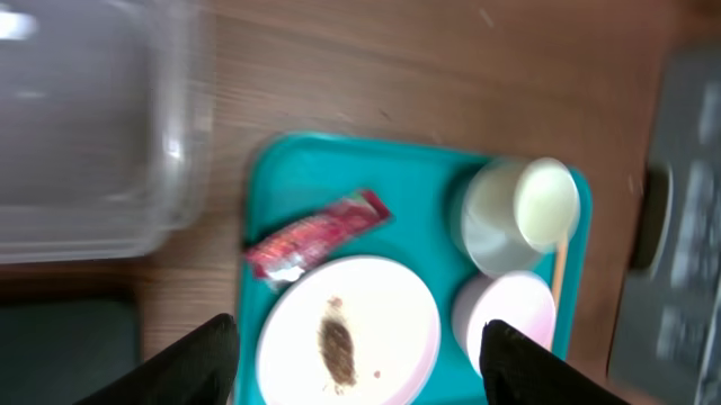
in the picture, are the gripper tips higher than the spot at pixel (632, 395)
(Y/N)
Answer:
Y.
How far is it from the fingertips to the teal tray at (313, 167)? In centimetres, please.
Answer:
Distance is 25.5 cm.
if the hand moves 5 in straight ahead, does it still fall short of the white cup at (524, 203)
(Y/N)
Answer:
Y
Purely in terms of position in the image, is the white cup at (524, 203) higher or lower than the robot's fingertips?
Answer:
In the image, the white cup at (524, 203) appears higher than the robot's fingertips.
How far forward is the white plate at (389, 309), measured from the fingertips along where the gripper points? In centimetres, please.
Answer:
22.4 cm or so.
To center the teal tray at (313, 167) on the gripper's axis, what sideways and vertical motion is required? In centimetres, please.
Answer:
The gripper should go 4.4 cm left and 4.6 cm down.
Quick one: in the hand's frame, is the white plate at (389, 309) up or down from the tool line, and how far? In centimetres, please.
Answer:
Shift 19.6 cm down.
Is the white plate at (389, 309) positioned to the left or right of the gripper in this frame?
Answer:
The answer is right.
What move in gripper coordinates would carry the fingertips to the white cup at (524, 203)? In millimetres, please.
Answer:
Using the gripper's own axes, the move from the fingertips to the white cup at (524, 203) is 143 mm right, 68 mm down and 216 mm forward.
